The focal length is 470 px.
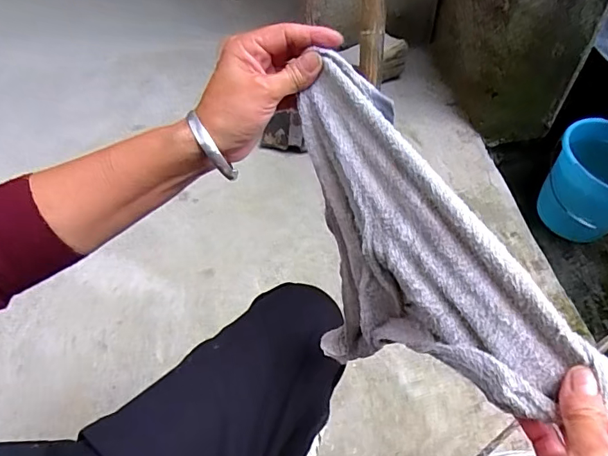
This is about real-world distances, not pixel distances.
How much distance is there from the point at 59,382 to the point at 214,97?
76.0 centimetres

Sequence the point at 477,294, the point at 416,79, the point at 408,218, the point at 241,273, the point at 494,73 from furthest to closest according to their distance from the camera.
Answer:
the point at 416,79
the point at 494,73
the point at 241,273
the point at 408,218
the point at 477,294

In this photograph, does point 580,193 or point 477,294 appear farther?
point 580,193

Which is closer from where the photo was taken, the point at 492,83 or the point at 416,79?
the point at 492,83

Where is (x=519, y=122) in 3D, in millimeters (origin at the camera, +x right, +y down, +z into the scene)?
(655, -319, 1379)

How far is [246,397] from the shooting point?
435 mm

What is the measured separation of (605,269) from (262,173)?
1.019m

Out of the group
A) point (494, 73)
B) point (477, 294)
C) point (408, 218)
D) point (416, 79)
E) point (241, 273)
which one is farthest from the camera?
point (416, 79)

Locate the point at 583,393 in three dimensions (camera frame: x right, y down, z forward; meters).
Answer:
(0.149, 0.088, 0.239)

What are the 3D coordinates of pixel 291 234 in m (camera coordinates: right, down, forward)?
(-0.027, 0.014, 1.083)

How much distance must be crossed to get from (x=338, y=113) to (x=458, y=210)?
120mm

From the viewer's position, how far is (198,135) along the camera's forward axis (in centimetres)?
34.8

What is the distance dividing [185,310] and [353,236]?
0.654 m

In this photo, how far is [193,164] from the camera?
360mm

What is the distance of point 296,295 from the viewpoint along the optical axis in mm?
512

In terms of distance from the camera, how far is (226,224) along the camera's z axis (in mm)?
1144

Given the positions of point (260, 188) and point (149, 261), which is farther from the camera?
point (260, 188)

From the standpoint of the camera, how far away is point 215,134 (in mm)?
344

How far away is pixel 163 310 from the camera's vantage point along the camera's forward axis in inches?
37.08

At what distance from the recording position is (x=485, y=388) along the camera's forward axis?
0.275 m

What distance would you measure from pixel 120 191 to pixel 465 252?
0.253m

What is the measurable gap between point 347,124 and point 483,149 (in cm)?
109.3

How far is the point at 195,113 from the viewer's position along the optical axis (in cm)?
35.2
